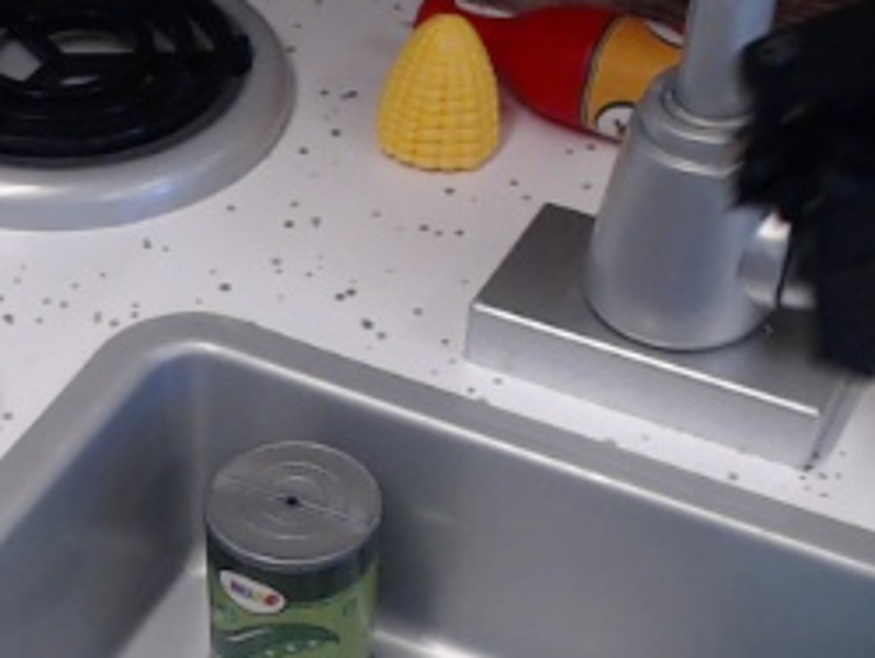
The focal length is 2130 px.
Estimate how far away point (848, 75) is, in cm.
33.3
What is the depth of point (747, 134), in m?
0.35
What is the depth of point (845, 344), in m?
0.37
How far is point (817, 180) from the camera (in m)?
0.35
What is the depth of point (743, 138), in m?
0.35
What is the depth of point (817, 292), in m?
0.36
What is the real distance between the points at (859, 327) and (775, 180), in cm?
3.4
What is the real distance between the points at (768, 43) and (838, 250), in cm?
3.6
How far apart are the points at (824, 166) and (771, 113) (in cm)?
1.2
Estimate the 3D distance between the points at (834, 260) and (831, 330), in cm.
1.8
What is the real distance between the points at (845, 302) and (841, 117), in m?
0.03
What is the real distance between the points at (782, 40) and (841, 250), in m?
0.04
